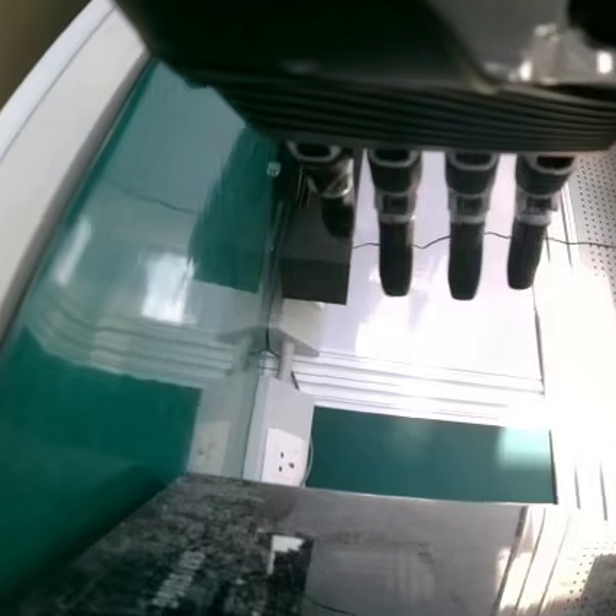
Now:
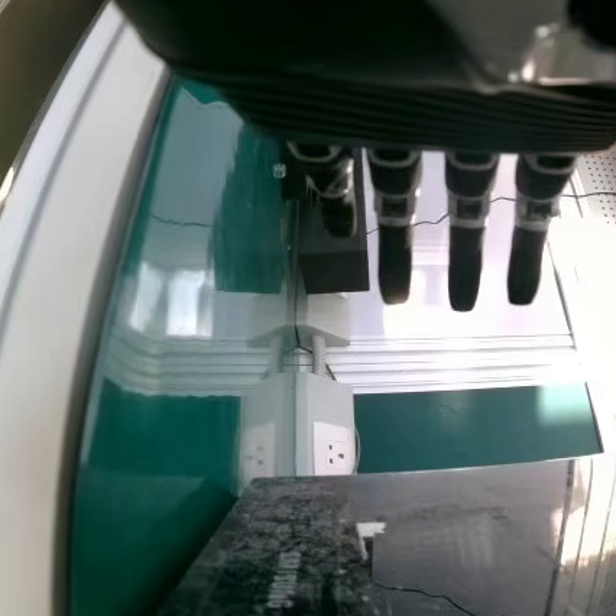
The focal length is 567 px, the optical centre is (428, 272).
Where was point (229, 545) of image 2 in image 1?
[135, 533]
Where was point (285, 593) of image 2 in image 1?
[175, 593]
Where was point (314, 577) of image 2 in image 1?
[210, 582]
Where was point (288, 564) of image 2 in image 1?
[188, 564]
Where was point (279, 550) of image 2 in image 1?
[185, 547]
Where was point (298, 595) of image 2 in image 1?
[187, 597]
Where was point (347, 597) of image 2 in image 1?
[237, 609]
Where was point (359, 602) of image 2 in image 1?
out of view
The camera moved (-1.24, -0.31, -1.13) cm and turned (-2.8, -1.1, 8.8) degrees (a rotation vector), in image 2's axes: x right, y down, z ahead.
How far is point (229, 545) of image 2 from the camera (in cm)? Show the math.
Match in image 1: (135, 533)
Lens distortion: too large to triangulate
Estimated depth ~ 20.3 cm
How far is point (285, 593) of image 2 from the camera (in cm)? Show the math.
Match in image 1: (175, 593)
Lens distortion: too large to triangulate
Estimated depth ~ 15.8 cm
